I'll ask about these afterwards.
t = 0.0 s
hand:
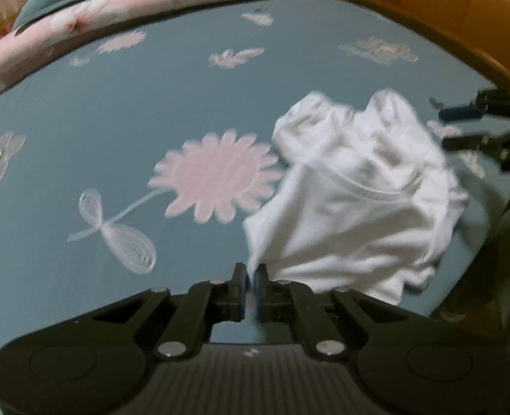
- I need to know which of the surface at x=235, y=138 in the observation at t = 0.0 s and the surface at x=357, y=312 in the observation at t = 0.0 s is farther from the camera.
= surface at x=235, y=138 in the observation at t = 0.0 s
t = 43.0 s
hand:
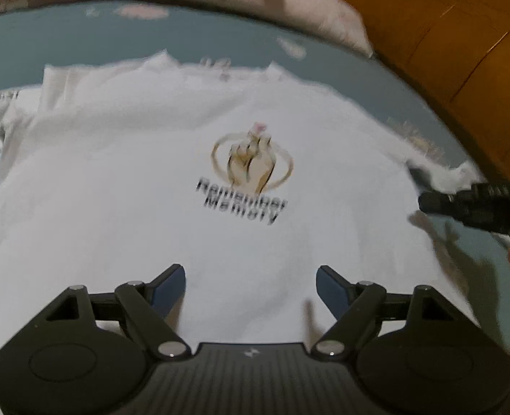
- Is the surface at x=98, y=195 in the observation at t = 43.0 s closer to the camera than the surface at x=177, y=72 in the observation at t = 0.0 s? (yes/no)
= Yes
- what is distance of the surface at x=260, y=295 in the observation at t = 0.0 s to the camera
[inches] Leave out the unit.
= 4.0
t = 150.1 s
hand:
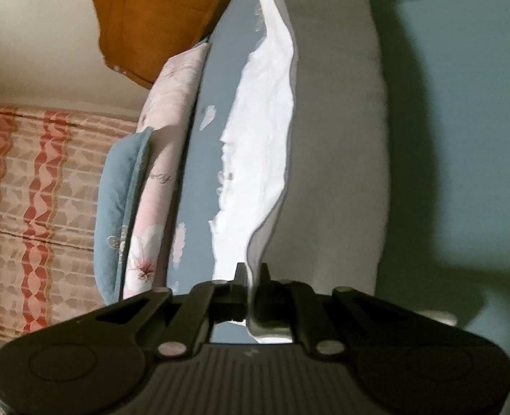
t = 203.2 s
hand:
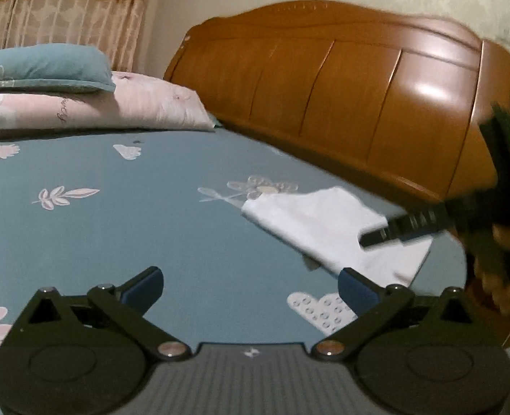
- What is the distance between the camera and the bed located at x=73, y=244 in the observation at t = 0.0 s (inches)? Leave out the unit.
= 9.5
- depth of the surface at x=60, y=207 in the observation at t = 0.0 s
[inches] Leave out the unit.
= 10.6
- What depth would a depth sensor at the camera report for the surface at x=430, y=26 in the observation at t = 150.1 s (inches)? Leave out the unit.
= 5.5
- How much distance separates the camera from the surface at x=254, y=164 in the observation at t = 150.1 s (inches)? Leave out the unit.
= 14.9
